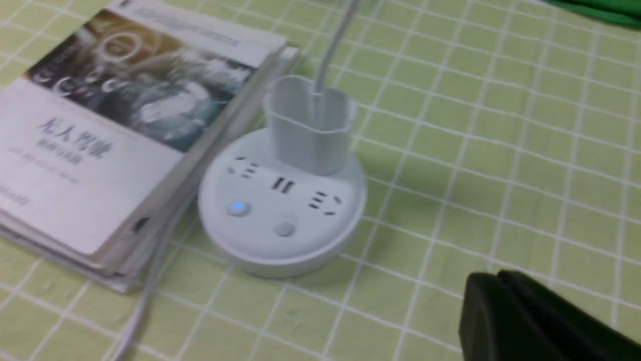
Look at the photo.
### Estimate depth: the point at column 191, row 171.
Approximately 38.5cm

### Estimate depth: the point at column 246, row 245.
Approximately 33.9cm

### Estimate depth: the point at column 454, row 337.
Approximately 33.5cm

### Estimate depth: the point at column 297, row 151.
Approximately 35.7cm

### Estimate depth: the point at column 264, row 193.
Approximately 36.2cm

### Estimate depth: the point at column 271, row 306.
Approximately 34.5cm

